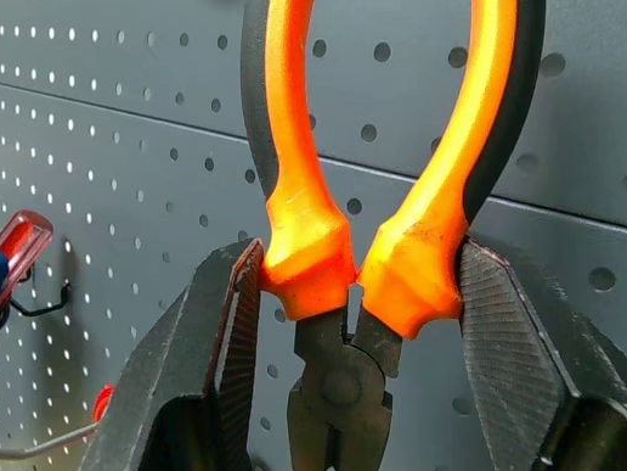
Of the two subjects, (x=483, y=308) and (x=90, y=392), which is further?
(x=90, y=392)

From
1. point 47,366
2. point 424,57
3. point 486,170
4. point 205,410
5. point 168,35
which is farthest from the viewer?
point 47,366

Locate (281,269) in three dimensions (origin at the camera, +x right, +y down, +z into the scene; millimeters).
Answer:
(-6, 6, 92)

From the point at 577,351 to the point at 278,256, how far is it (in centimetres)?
5.1

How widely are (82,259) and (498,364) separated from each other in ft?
0.824

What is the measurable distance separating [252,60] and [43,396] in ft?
1.095

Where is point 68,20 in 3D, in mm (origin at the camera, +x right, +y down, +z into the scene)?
(-128, -113, 246)

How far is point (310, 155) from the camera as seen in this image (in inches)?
3.57

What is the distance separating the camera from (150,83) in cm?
21.0

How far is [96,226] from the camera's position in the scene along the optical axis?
10.04 inches

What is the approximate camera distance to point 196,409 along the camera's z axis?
0.063m

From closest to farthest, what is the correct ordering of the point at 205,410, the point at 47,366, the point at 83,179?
the point at 205,410
the point at 83,179
the point at 47,366

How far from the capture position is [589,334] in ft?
0.222

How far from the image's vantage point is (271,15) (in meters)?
0.085

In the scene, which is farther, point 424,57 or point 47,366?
point 47,366

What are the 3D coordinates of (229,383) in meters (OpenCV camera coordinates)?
(-0.012, 0.021, 0.070)

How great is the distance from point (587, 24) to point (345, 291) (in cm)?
8.5

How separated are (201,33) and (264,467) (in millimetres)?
176

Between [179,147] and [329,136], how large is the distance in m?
0.078

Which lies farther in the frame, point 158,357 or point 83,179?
point 83,179

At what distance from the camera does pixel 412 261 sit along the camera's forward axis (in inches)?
3.45

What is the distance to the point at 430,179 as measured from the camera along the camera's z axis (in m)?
0.086

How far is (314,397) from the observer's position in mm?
97
